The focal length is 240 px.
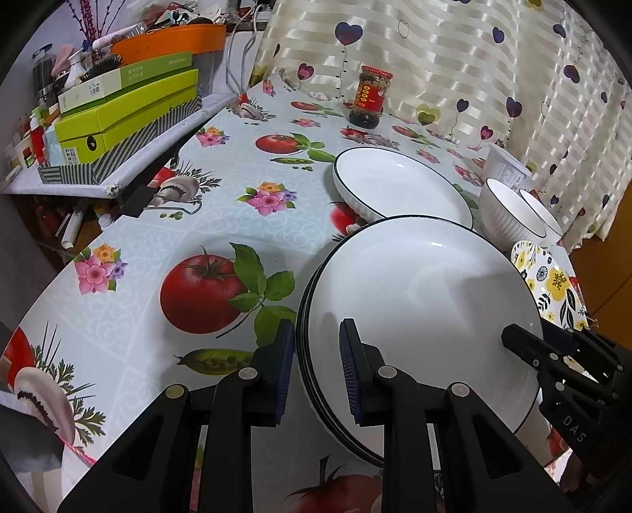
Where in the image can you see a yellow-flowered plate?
(549, 284)

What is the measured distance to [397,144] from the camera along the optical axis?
417mm

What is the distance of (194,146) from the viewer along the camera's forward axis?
283mm

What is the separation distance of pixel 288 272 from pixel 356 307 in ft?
0.20

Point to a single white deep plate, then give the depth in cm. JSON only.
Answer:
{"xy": [399, 186], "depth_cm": 30.2}

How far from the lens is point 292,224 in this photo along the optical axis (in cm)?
22.2

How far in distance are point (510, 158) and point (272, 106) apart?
0.51 metres

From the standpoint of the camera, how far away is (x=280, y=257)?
0.20 m

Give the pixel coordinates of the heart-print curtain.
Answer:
(474,59)

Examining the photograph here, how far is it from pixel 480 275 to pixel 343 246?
4.90 inches

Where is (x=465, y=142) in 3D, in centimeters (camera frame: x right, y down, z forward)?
(46.1, -37.4, 56.7)

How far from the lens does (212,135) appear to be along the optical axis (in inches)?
12.18

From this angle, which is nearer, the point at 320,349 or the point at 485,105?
the point at 320,349

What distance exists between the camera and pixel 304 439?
11.6cm

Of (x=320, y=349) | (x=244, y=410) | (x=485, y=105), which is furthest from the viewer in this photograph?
(x=485, y=105)

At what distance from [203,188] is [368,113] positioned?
0.37 m

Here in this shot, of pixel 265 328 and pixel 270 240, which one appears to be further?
pixel 270 240

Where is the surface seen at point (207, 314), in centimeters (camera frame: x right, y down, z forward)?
(-7.4, 3.5, 15.5)

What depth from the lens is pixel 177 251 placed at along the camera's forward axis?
0.599ft

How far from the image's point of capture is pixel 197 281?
6.67 inches

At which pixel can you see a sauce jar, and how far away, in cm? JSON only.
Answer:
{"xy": [369, 97], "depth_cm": 39.0}
